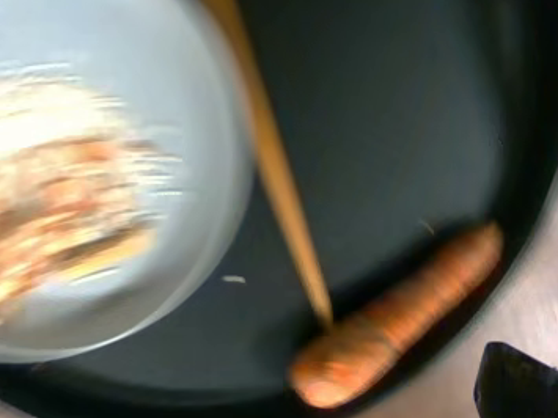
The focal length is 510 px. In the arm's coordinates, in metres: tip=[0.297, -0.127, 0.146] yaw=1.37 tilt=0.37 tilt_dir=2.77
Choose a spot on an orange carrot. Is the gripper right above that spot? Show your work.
Orange carrot: pixel (396, 316)
Where the gripper would land: (211, 231)
Error right in the picture ≈ 0.092 m
Error up in the picture ≈ -0.042 m
Picture right, in the arm's axes = (cos(yaw), sin(yaw)) = (cos(1.37), sin(1.37)) = (0.199, 0.980)
Picture up, in the arm's axes = (-sin(yaw), cos(yaw)) = (-0.980, 0.199)
Move = error right · picture right + error up · picture up = 0.092 · (0.199, 0.980) + (-0.042) · (-0.980, 0.199) = (0.059, 0.082) m
Goal = tip + move = (0.297, -0.127) + (0.059, 0.082) = (0.356, -0.045) m
Length of the move = √(0.059² + 0.082²) = 0.101 m
Lined up (within 0.02 m)? 0.101 ≥ 0.02, so no
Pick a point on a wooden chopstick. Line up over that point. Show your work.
Wooden chopstick: pixel (256, 113)
Where the gripper would land: (211, 231)
Error right in the picture ≈ 0.022 m
Error up in the picture ≈ 0.058 m
Picture right, in the arm's axes = (cos(yaw), sin(yaw)) = (cos(1.37), sin(1.37)) = (0.199, 0.980)
Picture up, in the arm's axes = (-sin(yaw), cos(yaw)) = (-0.980, 0.199)
Move = error right · picture right + error up · picture up = 0.022 · (0.199, 0.980) + 0.058 · (-0.980, 0.199) = (-0.052, 0.033) m
Goal = tip + move = (0.297, -0.127) + (-0.052, 0.033) = (0.245, -0.094) m
Length of the move = √((-0.052)² + 0.033²) = 0.062 m
Already lined up (within 0.02 m)? 0.062 ≥ 0.02, so no
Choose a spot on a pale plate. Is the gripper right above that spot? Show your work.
Pale plate: pixel (13, 51)
Where the gripper would land: (211, 231)
Error right in the picture ≈ -0.090 m
Error up in the picture ≈ 0.084 m
Picture right, in the arm's axes = (cos(yaw), sin(yaw)) = (cos(1.37), sin(1.37)) = (0.199, 0.980)
Picture up, in the arm's axes = (-sin(yaw), cos(yaw)) = (-0.980, 0.199)
Move = error right · picture right + error up · picture up = -0.090 · (0.199, 0.980) + 0.084 · (-0.980, 0.199) = (-0.100, -0.071) m
Goal = tip + move = (0.297, -0.127) + (-0.100, -0.071) = (0.197, -0.198) m
Length of the move = √((-0.100)² + (-0.071)²) = 0.123 m
Lined up (within 0.02 m)? 0.123 ≥ 0.02, so no
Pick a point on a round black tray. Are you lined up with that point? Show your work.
Round black tray: pixel (453, 51)
Where the gripper would land: (211, 231)
Error right in the picture ≈ 0.121 m
Error up in the picture ≈ 0.090 m
Picture right, in the arm's axes = (cos(yaw), sin(yaw)) = (cos(1.37), sin(1.37)) = (0.199, 0.980)
Picture up, in the arm's axes = (-sin(yaw), cos(yaw)) = (-0.980, 0.199)
Move = error right · picture right + error up · picture up = 0.121 · (0.199, 0.980) + 0.090 · (-0.980, 0.199) = (-0.064, 0.136) m
Goal = tip + move = (0.297, -0.127) + (-0.064, 0.136) = (0.233, 0.009) m
Length of the move = √((-0.064)² + 0.136²) = 0.150 m
Lined up (within 0.02 m)? 0.150 ≥ 0.02, so no
